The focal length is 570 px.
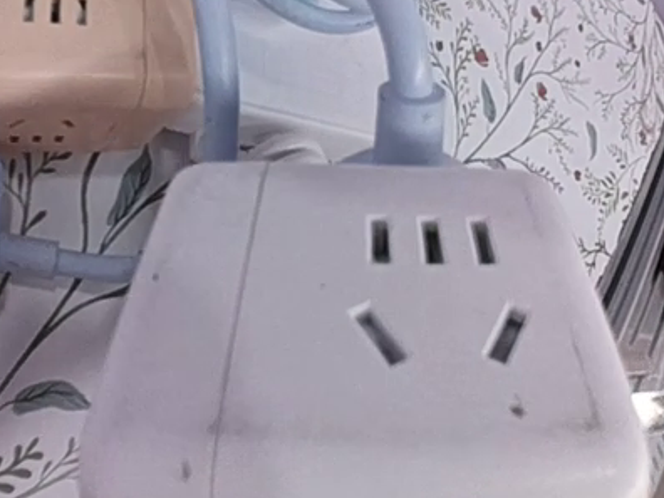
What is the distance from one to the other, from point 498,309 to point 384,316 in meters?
0.014

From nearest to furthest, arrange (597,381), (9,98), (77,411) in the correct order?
(597,381) < (9,98) < (77,411)

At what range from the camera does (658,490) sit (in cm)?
35.8

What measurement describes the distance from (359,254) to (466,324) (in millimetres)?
16

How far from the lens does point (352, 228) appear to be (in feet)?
0.246

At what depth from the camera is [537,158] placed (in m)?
0.306

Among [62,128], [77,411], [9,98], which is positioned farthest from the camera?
[77,411]

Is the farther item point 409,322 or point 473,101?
point 473,101

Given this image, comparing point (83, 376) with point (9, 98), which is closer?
point (9, 98)

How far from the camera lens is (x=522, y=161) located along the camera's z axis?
0.297 meters

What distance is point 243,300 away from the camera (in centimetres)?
6.6

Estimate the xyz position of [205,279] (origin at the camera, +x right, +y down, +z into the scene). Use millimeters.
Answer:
(-15, 4, 68)

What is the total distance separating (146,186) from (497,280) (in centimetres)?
14.0

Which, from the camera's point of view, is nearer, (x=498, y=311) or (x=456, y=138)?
(x=498, y=311)

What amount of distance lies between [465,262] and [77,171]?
5.45 inches

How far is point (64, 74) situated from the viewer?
0.111 meters

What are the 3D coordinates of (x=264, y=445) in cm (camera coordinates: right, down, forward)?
(-0.7, 1.9, 5.3)

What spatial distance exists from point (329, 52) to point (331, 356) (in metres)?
0.146

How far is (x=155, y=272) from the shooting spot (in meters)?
0.069

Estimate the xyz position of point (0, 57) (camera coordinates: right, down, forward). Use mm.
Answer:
(-71, -39, 103)

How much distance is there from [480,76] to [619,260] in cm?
17.8

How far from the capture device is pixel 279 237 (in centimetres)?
7.3

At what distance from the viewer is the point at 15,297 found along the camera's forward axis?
152mm
